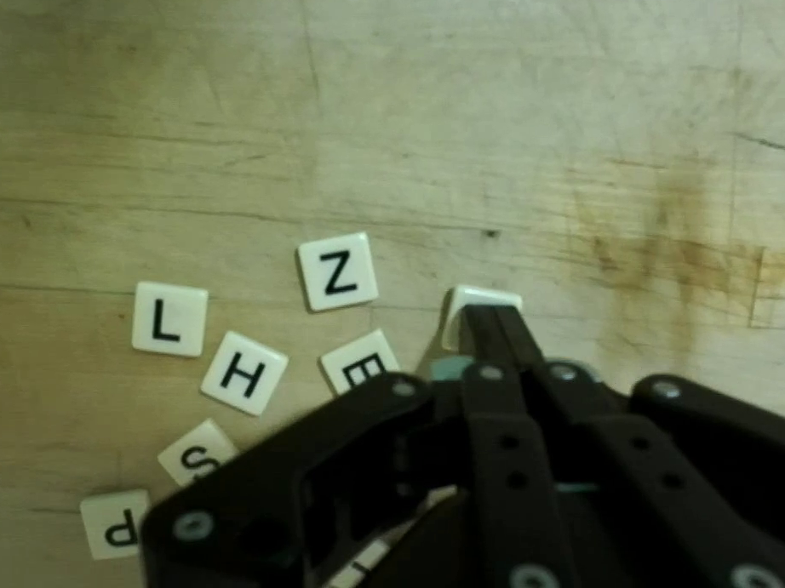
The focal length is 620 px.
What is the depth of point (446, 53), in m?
0.16
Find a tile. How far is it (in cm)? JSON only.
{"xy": [250, 365], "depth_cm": 17.1}
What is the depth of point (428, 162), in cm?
16.7
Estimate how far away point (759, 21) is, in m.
0.16
